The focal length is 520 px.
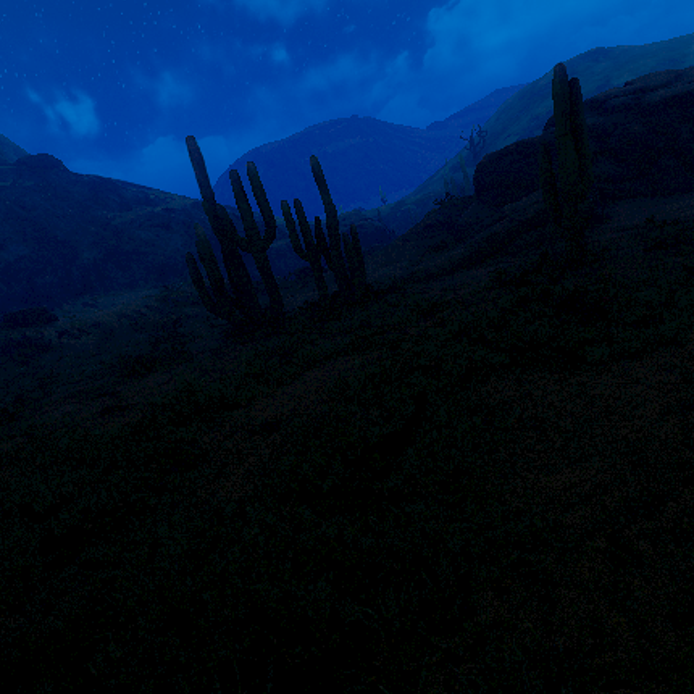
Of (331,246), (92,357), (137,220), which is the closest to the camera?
(331,246)

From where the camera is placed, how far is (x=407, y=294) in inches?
513

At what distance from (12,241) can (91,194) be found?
11.9 meters

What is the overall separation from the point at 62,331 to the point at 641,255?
24.6 metres

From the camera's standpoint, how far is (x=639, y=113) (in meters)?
21.1

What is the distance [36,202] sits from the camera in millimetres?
46518

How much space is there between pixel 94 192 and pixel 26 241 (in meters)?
11.9

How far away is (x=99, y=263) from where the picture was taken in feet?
137

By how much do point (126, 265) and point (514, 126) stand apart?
200 ft

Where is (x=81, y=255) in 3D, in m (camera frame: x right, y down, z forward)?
(-21.27, -7.19, 42.07)

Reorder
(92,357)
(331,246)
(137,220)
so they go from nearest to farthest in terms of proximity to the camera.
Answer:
(331,246)
(92,357)
(137,220)

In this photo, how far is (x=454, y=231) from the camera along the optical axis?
24376mm

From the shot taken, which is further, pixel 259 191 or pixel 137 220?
pixel 137 220

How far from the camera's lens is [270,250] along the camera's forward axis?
152ft

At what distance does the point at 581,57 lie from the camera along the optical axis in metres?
84.3

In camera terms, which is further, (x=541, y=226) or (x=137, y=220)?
(x=137, y=220)

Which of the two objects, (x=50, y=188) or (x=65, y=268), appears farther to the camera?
(x=50, y=188)

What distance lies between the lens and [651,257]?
9.36m

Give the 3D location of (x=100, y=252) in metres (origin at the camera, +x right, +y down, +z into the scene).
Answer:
(-19.88, -7.51, 42.46)

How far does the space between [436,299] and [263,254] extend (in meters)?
6.62

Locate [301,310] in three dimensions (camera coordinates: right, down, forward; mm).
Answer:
(-1426, -1089, 16292)

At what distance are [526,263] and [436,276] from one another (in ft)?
11.4

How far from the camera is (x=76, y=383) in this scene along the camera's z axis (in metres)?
15.3
